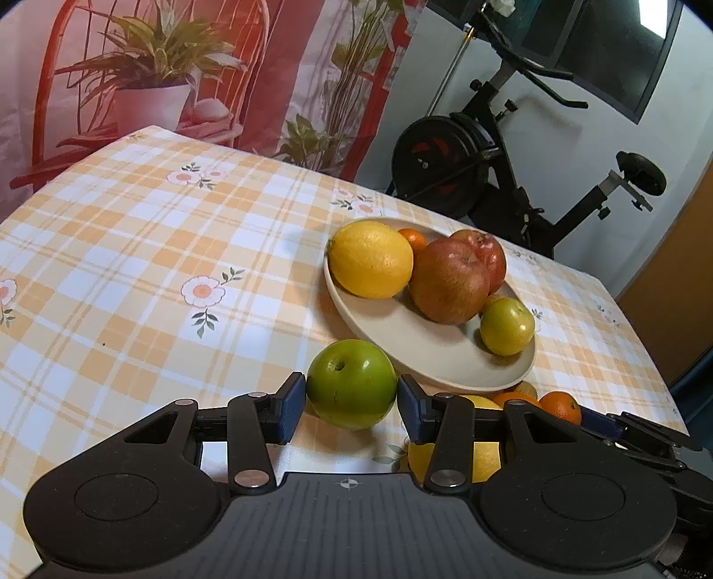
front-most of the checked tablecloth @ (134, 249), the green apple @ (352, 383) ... The green apple
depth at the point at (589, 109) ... 93.8 cm
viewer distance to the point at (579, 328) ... 36.1 cm
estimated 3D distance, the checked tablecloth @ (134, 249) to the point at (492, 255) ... 30.0 cm
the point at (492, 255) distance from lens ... 27.7 cm
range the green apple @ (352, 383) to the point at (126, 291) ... 16.6 cm
